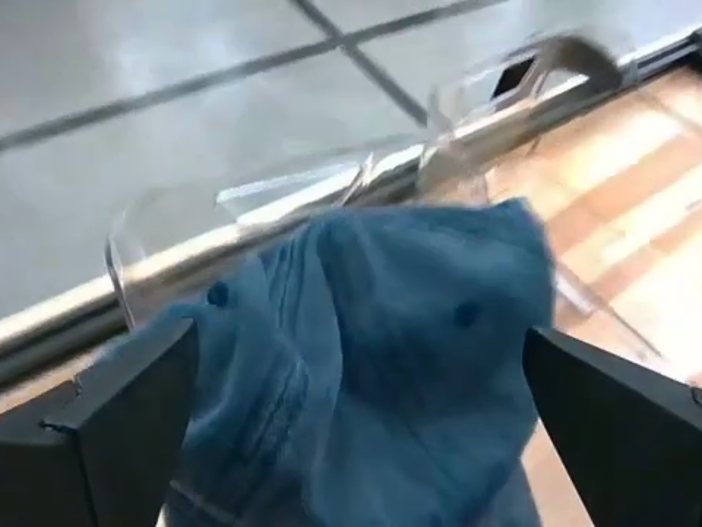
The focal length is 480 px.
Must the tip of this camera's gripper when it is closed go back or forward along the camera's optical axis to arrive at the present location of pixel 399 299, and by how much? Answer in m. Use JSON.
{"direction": "forward", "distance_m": 0.048}

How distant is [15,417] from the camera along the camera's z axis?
59mm

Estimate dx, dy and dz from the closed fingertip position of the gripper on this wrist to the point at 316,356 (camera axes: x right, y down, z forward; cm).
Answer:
(-1.7, 0.8, 3.4)

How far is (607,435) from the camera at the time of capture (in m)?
0.082

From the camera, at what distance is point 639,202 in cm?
38.5

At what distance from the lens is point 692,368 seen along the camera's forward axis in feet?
0.996

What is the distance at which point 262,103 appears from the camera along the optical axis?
1665 mm

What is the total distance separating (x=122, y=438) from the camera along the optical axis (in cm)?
6.9

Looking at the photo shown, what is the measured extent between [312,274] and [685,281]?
31.3cm

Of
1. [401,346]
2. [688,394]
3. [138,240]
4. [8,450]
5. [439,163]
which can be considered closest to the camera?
[8,450]

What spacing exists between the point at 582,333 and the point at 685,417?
263mm

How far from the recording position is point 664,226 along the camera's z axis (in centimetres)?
37.3

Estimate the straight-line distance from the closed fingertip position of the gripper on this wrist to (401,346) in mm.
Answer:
48

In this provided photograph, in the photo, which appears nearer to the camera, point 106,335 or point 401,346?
point 401,346

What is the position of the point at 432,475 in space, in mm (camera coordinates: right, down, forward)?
(26, 67, 150)

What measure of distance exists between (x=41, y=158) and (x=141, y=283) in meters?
1.425

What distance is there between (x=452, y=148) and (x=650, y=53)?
0.856ft

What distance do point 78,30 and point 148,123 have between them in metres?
0.627

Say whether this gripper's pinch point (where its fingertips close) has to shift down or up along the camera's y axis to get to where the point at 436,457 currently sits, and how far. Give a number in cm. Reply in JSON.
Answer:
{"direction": "down", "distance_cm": 4.3}

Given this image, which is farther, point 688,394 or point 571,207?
point 571,207

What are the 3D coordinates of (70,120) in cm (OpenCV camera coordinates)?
(-91.5, -46.6, 151.1)

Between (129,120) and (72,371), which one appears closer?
(72,371)

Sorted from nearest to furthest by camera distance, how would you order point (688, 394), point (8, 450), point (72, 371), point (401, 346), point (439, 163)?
1. point (8, 450)
2. point (688, 394)
3. point (401, 346)
4. point (72, 371)
5. point (439, 163)

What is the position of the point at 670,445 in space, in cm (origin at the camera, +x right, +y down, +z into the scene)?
(4.7, 2.7, 7.0)

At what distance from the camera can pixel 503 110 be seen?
417 mm

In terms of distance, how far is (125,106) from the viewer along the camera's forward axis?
1.595 metres

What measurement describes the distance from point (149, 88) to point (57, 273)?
77.8 cm
